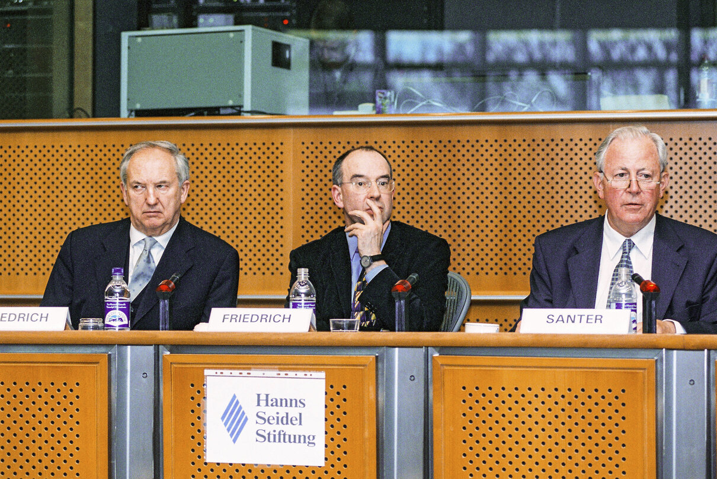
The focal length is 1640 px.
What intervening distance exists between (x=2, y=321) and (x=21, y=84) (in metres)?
6.42

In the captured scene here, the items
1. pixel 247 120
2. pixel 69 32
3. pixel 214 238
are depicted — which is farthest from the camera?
pixel 69 32

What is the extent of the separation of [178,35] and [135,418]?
4.68m

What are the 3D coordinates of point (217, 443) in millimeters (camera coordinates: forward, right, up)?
(3854, -332, -480)

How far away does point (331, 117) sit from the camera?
7.57m

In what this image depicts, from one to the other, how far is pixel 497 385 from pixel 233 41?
15.6 ft

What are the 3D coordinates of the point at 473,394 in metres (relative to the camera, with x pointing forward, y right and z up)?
(3.75, 0.26, -0.36)

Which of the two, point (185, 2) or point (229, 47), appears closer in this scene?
point (229, 47)

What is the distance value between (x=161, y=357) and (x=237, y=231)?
12.0 ft

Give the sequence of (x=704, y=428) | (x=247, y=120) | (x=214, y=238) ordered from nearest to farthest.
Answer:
(x=704, y=428)
(x=214, y=238)
(x=247, y=120)

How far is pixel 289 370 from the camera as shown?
12.7 ft

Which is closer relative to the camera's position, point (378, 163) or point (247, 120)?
point (378, 163)

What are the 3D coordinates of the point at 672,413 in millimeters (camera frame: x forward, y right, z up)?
(3562, 685, -379)

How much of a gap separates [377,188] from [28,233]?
2.52m

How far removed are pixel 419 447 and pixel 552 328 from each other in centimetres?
43

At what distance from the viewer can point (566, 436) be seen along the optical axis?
145 inches

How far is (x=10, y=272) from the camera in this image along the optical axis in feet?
25.6

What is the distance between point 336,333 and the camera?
3863 millimetres

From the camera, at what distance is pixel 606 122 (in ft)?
24.0

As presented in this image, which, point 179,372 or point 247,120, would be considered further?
point 247,120

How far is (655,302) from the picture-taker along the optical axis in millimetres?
4516

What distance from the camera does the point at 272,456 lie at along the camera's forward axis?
3830mm

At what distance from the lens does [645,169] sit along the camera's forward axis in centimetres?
529
